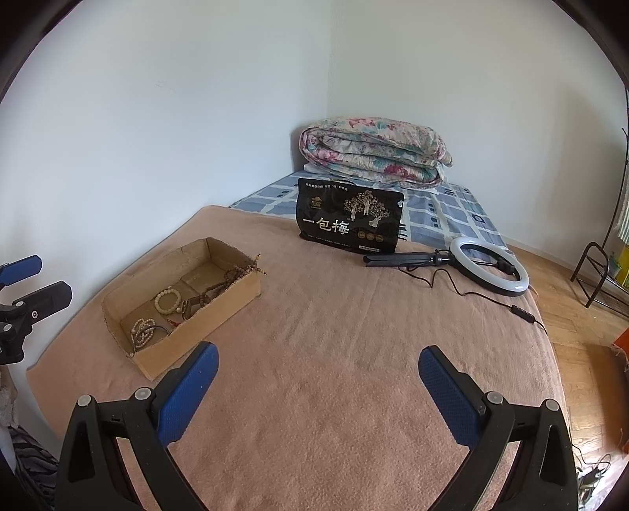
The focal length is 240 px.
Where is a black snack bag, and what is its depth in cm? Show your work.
Pixel: (344, 215)
Edge pixels: (296, 205), (399, 226)
Span in the image = sqrt((399 - 296)**2 + (226 - 205)**2) = 105 px
Physical span ~ 23.6 cm
Distance from the camera = focal length * physical span / span in the image = 240 * 23.6 / 105 = 53.9 cm
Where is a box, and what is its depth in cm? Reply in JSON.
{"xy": [191, 268], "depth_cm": 45.7}
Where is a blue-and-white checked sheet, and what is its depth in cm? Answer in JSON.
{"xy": [446, 213], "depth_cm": 84.9}
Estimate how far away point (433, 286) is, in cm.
46.1
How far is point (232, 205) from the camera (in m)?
0.82
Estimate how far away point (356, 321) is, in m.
0.39
